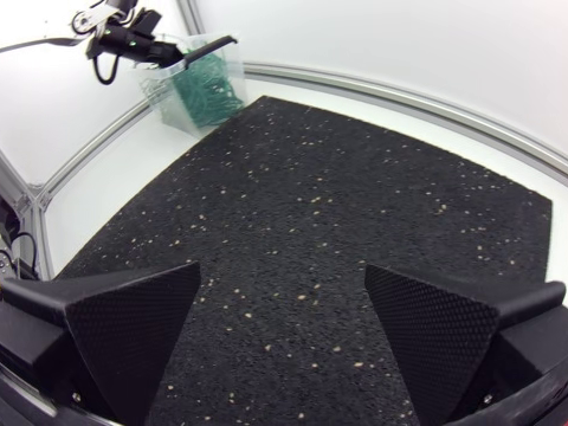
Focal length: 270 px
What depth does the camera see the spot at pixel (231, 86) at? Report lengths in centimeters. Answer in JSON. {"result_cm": 50}
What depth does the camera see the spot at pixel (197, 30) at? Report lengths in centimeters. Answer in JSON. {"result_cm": 68}
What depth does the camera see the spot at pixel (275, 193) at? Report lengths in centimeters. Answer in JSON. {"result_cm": 37}
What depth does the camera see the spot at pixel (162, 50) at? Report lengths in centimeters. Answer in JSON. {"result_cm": 37}
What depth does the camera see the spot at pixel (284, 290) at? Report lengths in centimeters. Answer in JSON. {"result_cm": 28}
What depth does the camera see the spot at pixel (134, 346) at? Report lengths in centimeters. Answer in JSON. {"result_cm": 6}
